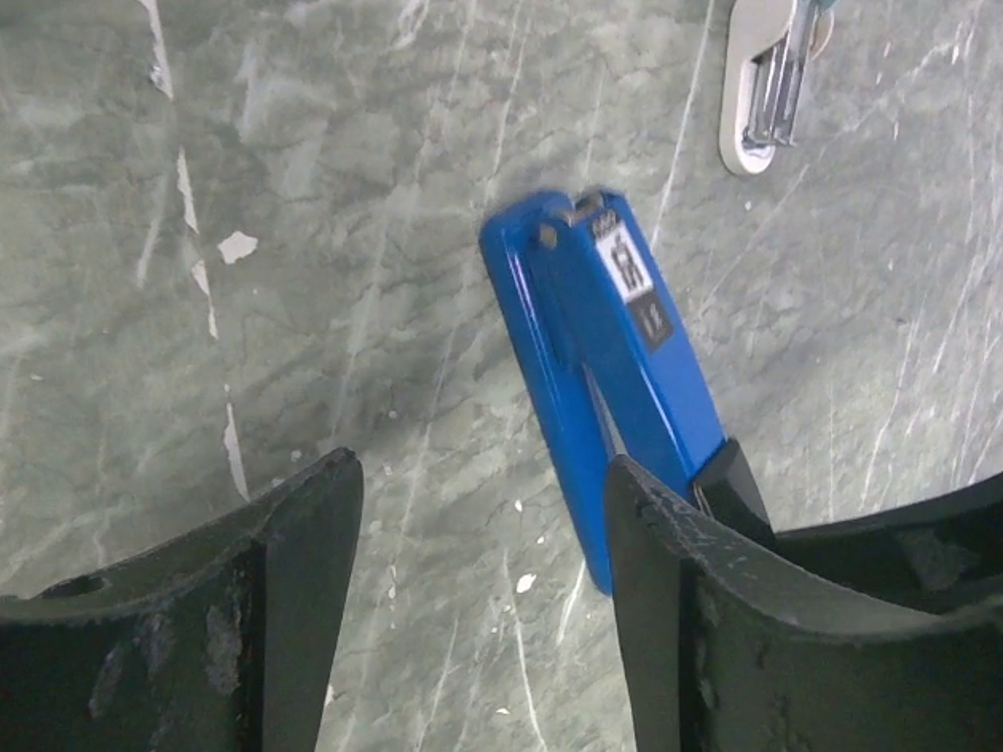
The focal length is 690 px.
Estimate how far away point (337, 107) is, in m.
0.17
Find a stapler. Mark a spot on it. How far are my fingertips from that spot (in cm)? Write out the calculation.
Where the fingertips would meet: pixel (479, 466), depth ≈ 14.9 cm
Stapler: pixel (621, 397), depth ≈ 19.5 cm
Forward = object depth - fingertip depth = 19.5 - 14.9 = 4.6 cm
Right of the fingertips ≈ 3.8 cm
Down from the fingertips ≈ -1.4 cm
Total distance = sqrt(forward^2 + right^2 + down^2) = sqrt(4.6^2 + 3.8^2 + (-1.4)^2) = 6.1 cm
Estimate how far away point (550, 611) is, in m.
0.24
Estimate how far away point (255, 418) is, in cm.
16.9
